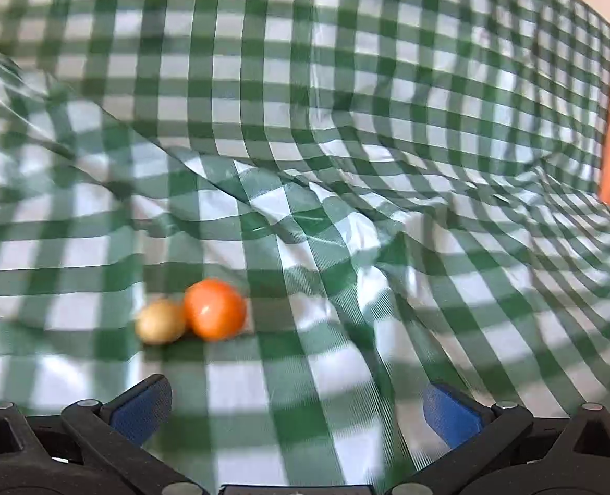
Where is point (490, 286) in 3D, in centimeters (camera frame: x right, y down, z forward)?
(15.8, 3.0, 30.5)

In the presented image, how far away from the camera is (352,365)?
217 mm

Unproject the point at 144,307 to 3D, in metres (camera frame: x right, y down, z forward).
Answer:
(-0.097, 0.035, 0.220)

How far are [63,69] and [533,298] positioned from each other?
524 mm

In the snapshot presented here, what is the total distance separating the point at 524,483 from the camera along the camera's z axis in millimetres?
50

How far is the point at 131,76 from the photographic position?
372 millimetres

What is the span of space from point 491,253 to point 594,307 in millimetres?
135

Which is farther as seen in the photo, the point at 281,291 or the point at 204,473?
the point at 281,291

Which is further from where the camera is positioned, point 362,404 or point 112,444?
point 362,404

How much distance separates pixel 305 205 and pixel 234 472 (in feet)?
0.715

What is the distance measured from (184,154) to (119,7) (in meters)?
0.221

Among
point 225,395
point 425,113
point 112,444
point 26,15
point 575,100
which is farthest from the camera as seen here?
point 575,100

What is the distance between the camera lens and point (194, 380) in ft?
0.640

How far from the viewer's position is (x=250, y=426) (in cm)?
17.9

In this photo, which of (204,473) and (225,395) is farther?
(225,395)

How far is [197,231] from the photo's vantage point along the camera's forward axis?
0.975 feet

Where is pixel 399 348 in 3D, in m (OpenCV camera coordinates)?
(0.055, 0.058, 0.217)

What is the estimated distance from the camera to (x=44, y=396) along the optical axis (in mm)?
160

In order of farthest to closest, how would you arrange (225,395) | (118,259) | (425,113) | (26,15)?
(425,113)
(26,15)
(118,259)
(225,395)

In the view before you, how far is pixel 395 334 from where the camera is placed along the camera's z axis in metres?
0.225

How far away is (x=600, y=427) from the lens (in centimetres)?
6.5

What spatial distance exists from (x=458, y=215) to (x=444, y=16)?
0.312m

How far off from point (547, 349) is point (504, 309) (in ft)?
0.164
